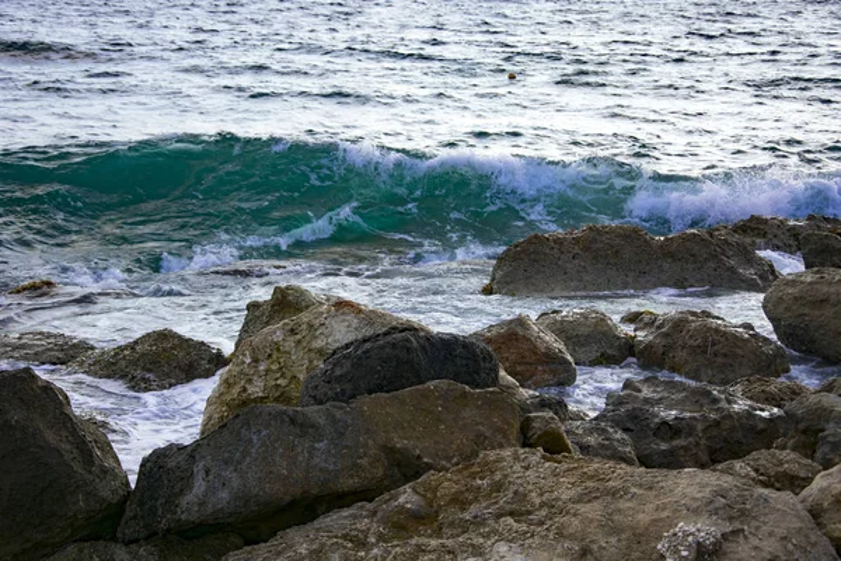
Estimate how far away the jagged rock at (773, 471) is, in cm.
333.0
